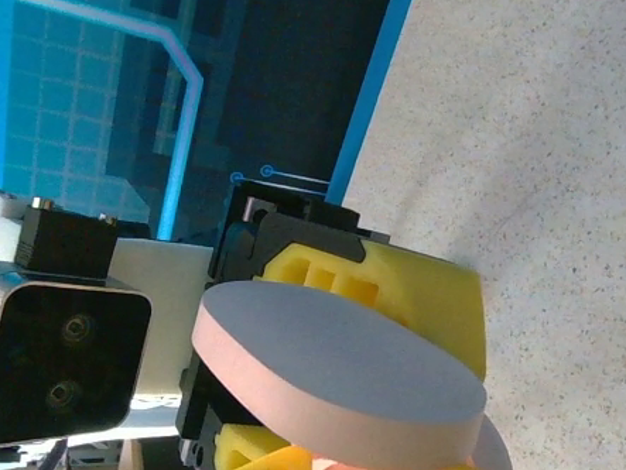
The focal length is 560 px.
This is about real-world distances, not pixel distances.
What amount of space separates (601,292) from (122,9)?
57.8 centimetres

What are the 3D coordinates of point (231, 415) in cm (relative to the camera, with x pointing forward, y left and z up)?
(15.9, 2.4, -5.3)

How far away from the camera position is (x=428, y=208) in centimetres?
57.0

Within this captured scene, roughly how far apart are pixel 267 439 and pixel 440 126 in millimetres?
481

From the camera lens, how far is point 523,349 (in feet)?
1.390

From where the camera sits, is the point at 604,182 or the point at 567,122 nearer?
the point at 604,182

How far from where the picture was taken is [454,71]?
563 millimetres

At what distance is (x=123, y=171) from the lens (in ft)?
2.392

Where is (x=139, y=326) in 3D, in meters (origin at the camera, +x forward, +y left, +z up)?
(0.155, 0.048, -0.026)

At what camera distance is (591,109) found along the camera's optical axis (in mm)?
399

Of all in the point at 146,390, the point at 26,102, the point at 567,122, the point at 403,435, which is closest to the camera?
the point at 403,435

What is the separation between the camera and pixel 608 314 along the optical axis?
1.179ft

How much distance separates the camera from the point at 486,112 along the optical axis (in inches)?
19.97

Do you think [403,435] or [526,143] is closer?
[403,435]

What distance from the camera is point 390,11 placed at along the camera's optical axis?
0.713 metres

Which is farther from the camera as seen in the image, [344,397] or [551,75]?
[551,75]

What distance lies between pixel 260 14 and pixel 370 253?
24.95 inches

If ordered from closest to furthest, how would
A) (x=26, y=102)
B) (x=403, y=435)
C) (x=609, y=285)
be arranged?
(x=403, y=435), (x=609, y=285), (x=26, y=102)

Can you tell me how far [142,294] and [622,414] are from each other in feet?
1.061

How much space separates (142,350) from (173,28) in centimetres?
59.5

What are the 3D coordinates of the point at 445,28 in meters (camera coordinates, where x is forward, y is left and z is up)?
(0.587, -0.140, 0.217)

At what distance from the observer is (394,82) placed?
0.668 m
